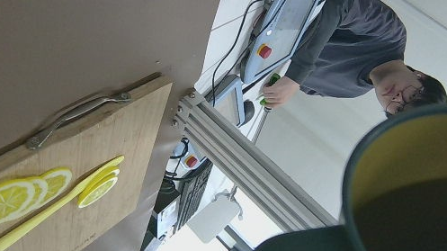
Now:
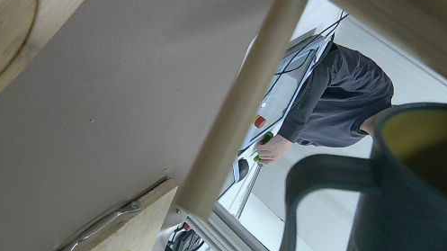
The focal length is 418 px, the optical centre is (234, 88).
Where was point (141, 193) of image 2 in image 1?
[131, 86]
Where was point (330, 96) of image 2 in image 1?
[338, 40]
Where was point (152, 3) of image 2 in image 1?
out of view
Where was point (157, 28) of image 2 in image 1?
out of view
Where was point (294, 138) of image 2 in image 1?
[301, 80]
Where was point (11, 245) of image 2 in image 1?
out of view
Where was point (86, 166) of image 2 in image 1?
[60, 19]
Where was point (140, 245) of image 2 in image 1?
[134, 151]
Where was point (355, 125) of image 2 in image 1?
[363, 73]
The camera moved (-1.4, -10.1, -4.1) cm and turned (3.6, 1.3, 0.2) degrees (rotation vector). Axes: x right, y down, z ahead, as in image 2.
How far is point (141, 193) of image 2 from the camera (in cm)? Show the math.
Match in image 1: (131, 86)
Lens distortion: small
Corrected for the turn = (131, 86) rotated by (-3.6, -1.3, -0.2) degrees = (121, 113)
Shift in y = 113 - 193 = -80 px
Pixels from centre = 113 - 88 = 25 px
Depth = (focal length * move down - pixels from centre * move ahead) / shift = (418 * (-10.1) - 25 * (-4.1)) / (-80) = (-4221.8 - (-102.5)) / (-80) = -4119.3 / (-80) = 51.5 cm
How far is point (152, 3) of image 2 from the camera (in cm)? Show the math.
Match in image 1: out of view, so can't triangulate
Estimated depth ~ 29.0 cm
